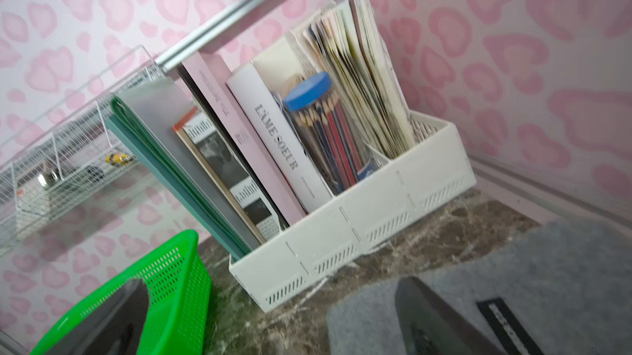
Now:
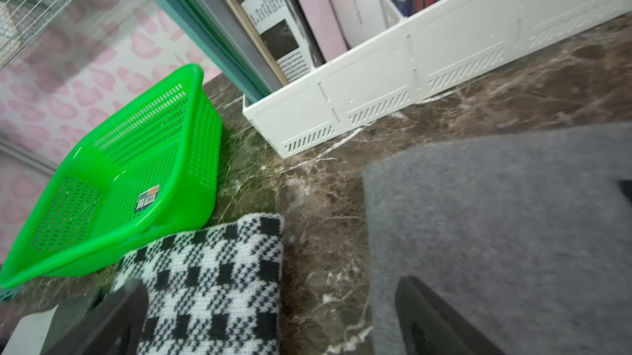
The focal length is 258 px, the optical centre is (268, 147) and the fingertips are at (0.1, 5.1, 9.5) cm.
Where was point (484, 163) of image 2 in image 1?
[401, 298]
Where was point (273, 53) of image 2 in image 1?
[253, 220]
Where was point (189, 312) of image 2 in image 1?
out of view
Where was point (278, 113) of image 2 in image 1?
[257, 268]
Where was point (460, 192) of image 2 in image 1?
[389, 323]
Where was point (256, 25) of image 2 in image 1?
[240, 202]
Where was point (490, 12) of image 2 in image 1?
[387, 190]
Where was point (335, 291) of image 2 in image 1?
out of view
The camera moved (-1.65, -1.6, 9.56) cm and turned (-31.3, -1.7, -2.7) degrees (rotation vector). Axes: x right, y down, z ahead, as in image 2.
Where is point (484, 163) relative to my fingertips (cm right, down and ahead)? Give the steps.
Same point in image 1: (401, 298)
Lens distortion: small
Corrected for the turn = (401, 298) rotated by (31.3, 1.7, 2.7) degrees = (388, 149)
Disparity in x = 388 - 484 = -96 px
Pixels from centre = 388 - 268 = 120 px
Depth = (focal length * move right - pixels from centre * move ahead) / disparity = (258 * (-1.65) - 120 * 9.56) / (-96) = (-425.7 - 1147.2) / (-96) = -1572.9 / (-96) = 16.4 cm
Right of the camera = (x - centre x) * depth / focal length = (484 - 268) * 16.4 / 258 = 13.7 cm
Down from the camera = (y - centre y) * depth / focal length = (163 - 147) * 16.4 / 258 = 1.0 cm
From the fingertips = (right, down, depth) - fingertips = (13.7, 1.0, 16.4) - (0.1, 5.1, 9.5) = (13.6, -4.1, 6.9) cm
If I closed now, would that point be between the fingertips? no
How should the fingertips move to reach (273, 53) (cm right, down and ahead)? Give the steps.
Same point in image 1: (253, 220)
Lens distortion: small, but non-square pixels can throw off triangulation
Depth ≈ 28.7 cm
Right of the camera ≈ 0.6 cm
Down from the camera ≈ -9.8 cm
From the fingertips = (right, down, depth) - fingertips = (0.6, -9.8, 28.7) - (0.1, 5.1, 9.5) = (0.5, -14.9, 19.2) cm
If I closed now, would that point be between the fingertips? no
